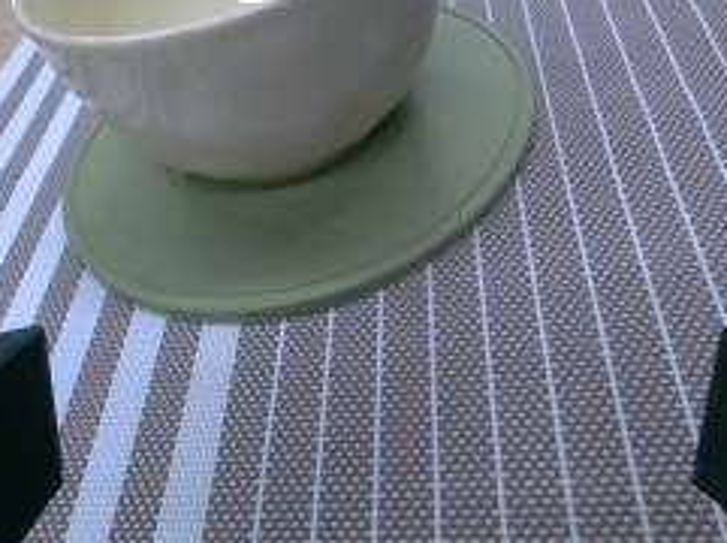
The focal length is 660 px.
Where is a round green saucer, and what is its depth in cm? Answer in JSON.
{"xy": [393, 230], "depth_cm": 17.9}
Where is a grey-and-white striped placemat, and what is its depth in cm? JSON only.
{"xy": [526, 444], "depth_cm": 13.7}
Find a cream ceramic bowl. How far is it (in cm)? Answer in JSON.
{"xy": [233, 49], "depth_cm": 14.0}
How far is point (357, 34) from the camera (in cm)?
14.9
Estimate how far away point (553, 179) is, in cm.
18.3
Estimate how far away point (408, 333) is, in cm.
16.2
